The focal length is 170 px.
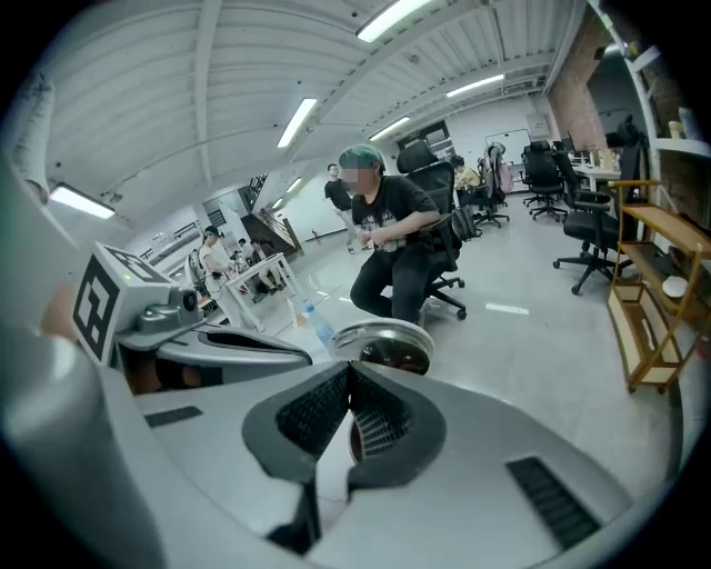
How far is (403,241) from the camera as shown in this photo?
0.927 m

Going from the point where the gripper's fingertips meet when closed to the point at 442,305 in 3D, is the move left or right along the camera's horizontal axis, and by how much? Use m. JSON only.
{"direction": "right", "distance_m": 0.741}

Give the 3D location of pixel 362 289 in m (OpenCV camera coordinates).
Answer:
(0.067, 0.053, 1.063)

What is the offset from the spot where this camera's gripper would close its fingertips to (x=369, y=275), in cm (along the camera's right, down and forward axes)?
(11.5, -9.2, 93.9)

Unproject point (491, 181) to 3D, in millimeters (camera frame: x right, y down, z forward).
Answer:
(1978, -1413, 1761)

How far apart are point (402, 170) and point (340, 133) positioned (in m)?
3.819

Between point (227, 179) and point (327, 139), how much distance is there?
263.1 cm

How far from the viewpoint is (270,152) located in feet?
9.993

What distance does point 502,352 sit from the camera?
70.9 cm

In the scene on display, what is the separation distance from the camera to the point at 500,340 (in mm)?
775

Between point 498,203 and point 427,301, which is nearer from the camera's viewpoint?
point 427,301

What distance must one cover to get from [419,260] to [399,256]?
136 mm

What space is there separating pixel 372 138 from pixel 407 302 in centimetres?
453.0

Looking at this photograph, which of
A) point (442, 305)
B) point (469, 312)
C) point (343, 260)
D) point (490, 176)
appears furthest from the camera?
point (343, 260)

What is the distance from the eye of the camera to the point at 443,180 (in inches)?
37.05

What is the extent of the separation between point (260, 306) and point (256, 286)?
2.502 ft

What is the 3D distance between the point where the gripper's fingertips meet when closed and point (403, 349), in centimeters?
8.7

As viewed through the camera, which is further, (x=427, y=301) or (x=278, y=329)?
(x=278, y=329)

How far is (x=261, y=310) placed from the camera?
2754mm

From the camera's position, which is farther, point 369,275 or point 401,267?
point 369,275

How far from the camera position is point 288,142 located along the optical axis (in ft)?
7.565

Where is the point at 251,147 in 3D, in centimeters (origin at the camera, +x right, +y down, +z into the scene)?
(-196.2, -262.1, 246.3)

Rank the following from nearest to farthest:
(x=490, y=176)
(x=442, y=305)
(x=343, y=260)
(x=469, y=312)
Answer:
(x=469, y=312) < (x=442, y=305) < (x=490, y=176) < (x=343, y=260)

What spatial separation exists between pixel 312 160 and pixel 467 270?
477.9cm

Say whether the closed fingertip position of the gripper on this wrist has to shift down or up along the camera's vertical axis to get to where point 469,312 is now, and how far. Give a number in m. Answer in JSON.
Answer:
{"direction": "down", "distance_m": 0.177}

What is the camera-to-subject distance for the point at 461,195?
2.202m

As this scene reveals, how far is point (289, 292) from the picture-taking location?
3056mm
